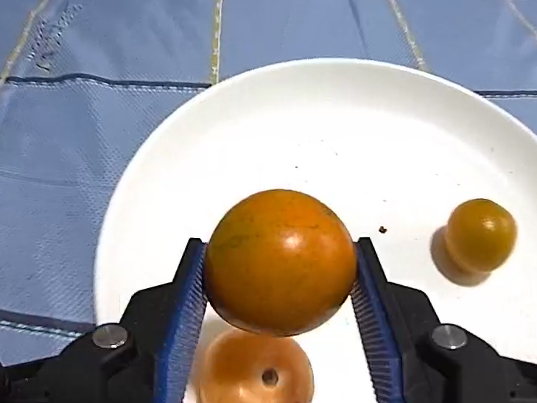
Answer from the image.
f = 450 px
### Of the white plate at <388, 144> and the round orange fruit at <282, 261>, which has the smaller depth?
It's the round orange fruit.

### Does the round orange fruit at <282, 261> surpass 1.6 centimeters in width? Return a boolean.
True

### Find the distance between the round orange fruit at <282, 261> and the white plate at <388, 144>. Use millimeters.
Around 175 millimeters.

